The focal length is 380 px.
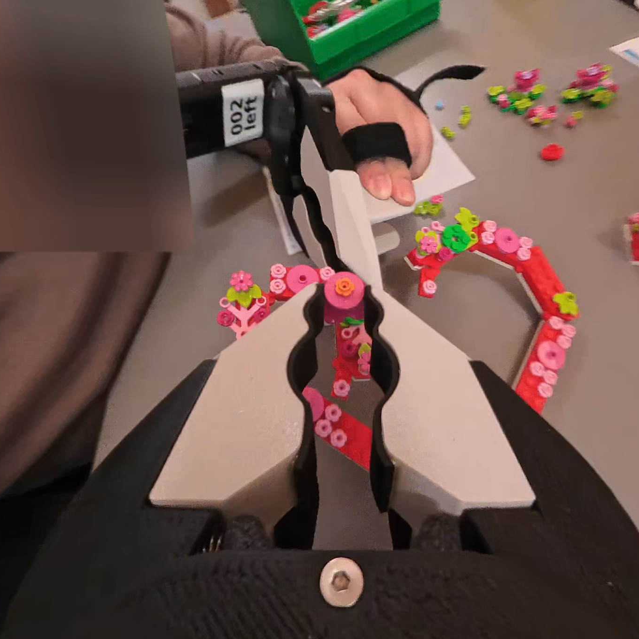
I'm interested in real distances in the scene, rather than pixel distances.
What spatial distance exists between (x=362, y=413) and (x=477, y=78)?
1.253ft

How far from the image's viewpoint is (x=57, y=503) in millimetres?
278

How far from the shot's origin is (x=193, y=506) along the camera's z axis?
0.065m

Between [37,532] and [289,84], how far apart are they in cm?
33.0

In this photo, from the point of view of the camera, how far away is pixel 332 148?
0.191m

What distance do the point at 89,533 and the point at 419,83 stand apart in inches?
19.31

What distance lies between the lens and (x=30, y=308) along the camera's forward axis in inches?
10.70

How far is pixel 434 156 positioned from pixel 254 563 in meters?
0.359

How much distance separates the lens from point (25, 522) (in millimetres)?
274

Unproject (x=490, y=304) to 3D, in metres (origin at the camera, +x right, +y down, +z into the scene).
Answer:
(0.114, -0.010, 0.239)

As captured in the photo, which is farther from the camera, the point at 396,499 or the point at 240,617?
the point at 396,499

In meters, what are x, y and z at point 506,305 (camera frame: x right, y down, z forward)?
(0.123, -0.009, 0.235)

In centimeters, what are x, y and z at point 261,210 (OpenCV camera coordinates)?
(-5.3, -10.7, 37.6)

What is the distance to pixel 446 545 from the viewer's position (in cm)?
5.6

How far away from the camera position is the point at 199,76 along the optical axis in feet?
0.755

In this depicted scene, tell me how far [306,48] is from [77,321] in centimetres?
40.0

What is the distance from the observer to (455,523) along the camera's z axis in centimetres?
5.8

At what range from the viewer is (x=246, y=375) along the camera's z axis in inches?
3.65

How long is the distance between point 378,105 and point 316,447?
0.674ft
